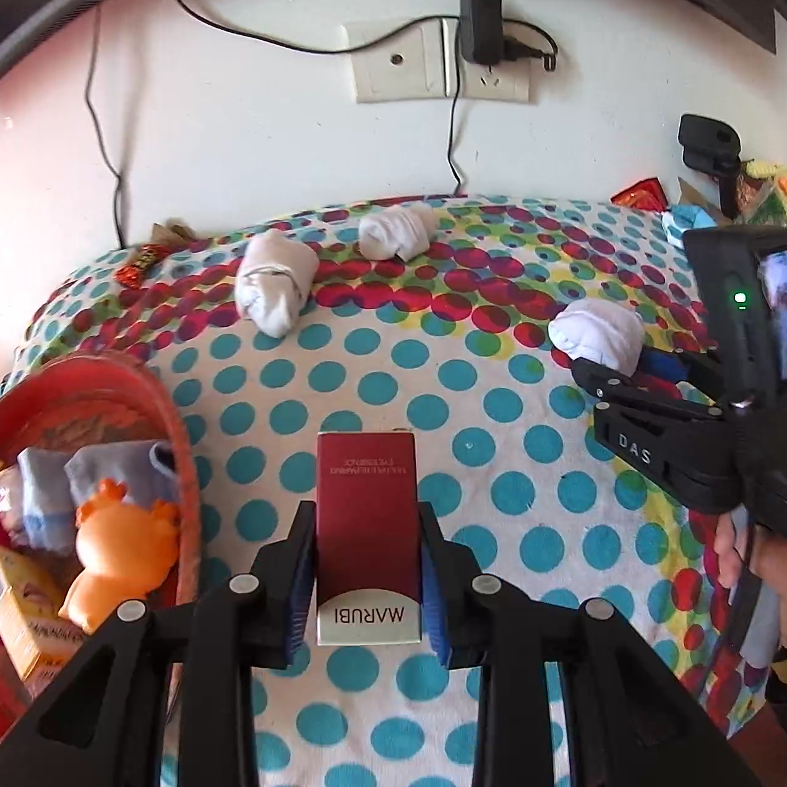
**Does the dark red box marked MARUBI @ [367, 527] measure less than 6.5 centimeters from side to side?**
yes

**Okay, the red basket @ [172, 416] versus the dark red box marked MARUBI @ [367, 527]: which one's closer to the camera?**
the dark red box marked MARUBI

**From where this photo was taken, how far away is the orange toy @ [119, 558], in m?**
0.134 meters

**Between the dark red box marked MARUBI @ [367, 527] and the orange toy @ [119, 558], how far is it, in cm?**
12.1 centimeters

